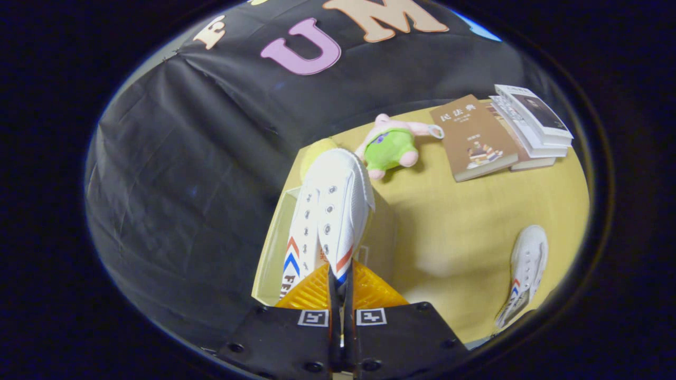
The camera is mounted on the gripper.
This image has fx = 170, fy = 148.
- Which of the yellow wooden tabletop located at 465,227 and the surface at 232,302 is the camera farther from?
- That's the surface at 232,302.
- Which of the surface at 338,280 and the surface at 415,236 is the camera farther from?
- That's the surface at 415,236.
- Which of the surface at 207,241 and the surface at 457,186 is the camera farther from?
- That's the surface at 207,241.
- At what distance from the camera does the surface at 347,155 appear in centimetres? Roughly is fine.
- Approximately 15 cm.
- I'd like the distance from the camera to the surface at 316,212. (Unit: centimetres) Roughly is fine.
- Estimated at 15 cm.
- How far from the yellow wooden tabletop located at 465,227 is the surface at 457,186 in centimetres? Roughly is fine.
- roughly 10 cm
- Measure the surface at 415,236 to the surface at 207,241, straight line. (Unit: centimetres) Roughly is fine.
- Just about 80 cm.
